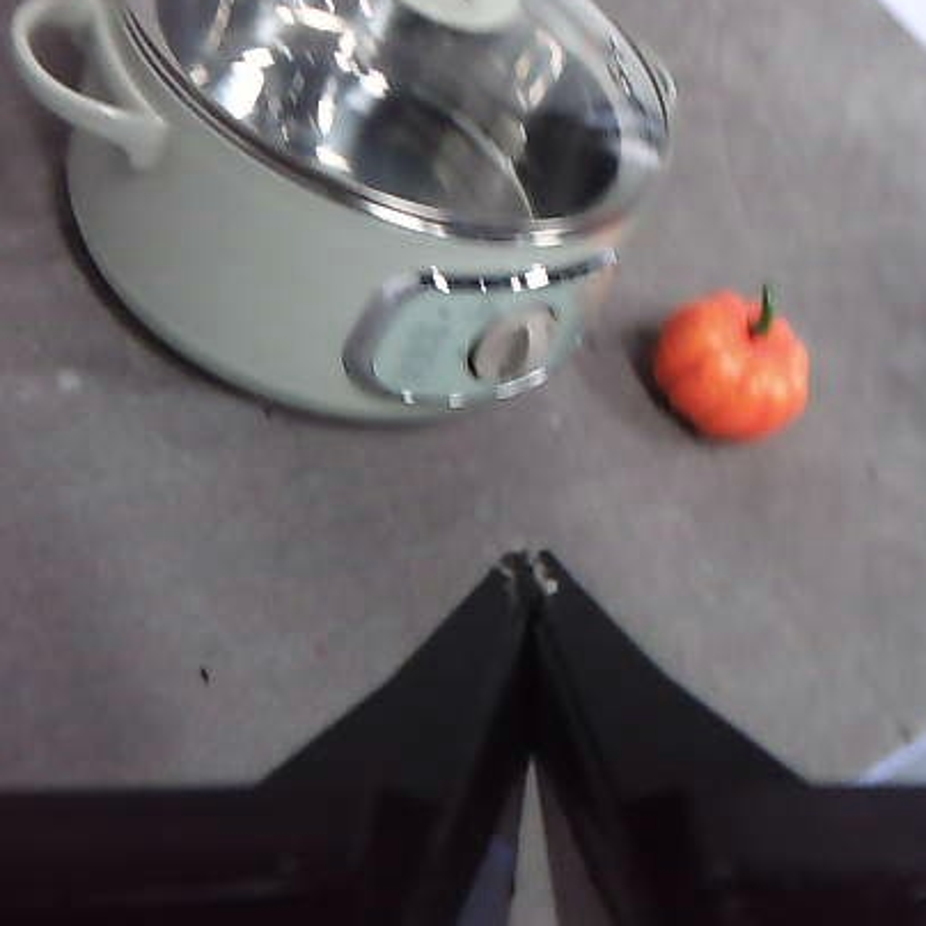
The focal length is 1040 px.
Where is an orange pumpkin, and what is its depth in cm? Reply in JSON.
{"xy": [732, 365], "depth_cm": 52.9}
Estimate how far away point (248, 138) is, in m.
0.35
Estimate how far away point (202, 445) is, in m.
0.43
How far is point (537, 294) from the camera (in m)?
0.40
